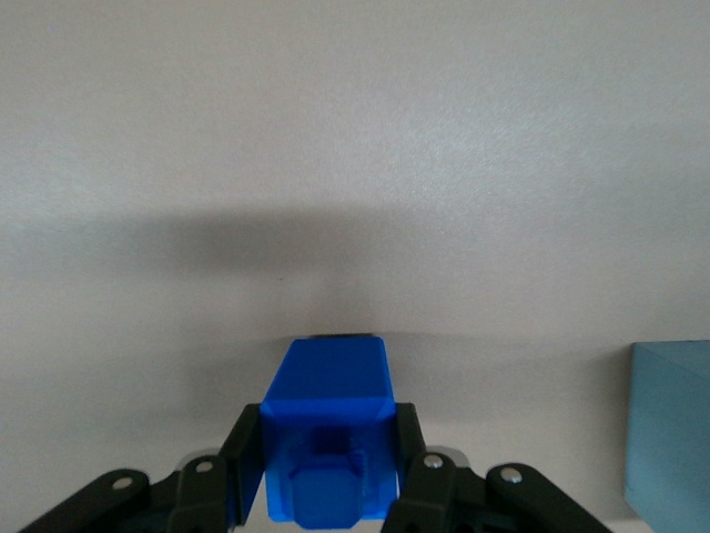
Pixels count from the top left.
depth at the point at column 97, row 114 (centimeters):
20.5
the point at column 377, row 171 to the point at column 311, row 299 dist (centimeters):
7.2
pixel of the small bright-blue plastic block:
column 328, row 444
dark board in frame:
No
